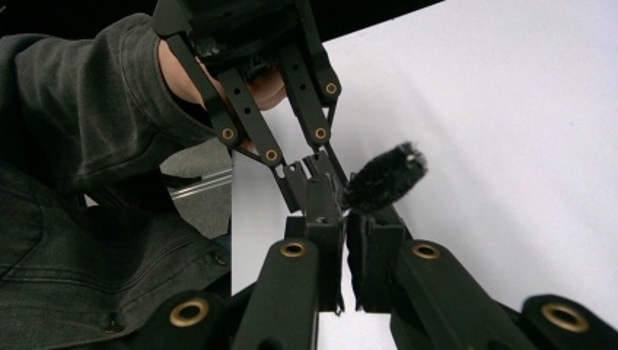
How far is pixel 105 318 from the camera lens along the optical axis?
0.886 feet

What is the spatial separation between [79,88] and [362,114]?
0.265 m

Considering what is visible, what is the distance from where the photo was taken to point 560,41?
0.328m

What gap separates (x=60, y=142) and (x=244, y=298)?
1.152 feet

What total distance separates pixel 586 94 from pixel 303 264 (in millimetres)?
331

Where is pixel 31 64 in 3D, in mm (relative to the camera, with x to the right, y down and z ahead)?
(-258, -102, 293)

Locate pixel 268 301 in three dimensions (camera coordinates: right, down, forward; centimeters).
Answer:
(-0.7, 2.2, 5.6)

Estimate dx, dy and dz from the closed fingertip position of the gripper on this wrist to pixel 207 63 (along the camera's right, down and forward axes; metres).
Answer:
(-0.058, -0.061, 0.043)

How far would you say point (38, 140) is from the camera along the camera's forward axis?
1.031ft

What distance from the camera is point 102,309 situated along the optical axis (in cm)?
27.4

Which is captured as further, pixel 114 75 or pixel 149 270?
pixel 149 270

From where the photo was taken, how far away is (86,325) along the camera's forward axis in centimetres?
25.5

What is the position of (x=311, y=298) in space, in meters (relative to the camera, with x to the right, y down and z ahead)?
(0.001, 0.022, 0.057)

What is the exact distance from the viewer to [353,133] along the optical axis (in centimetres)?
32.7

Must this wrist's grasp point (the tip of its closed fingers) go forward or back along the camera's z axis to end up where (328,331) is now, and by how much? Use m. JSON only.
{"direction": "forward", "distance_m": 0.093}

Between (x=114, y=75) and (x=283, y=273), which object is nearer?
(x=283, y=273)

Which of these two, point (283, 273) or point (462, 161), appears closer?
point (283, 273)

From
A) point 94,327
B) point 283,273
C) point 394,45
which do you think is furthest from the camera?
point 394,45

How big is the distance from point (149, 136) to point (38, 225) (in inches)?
4.78

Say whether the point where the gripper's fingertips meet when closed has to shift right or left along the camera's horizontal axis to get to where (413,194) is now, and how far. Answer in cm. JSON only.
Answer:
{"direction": "right", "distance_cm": 7.6}

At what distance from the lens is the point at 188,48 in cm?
15.4

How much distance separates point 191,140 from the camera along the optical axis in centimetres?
28.5

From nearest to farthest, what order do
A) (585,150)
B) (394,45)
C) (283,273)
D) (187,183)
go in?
1. (283,273)
2. (585,150)
3. (394,45)
4. (187,183)

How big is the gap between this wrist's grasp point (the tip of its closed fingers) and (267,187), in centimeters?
20.4

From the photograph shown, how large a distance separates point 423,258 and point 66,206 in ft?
1.208

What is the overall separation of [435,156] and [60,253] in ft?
1.113

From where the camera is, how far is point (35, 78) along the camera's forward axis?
28.9 cm
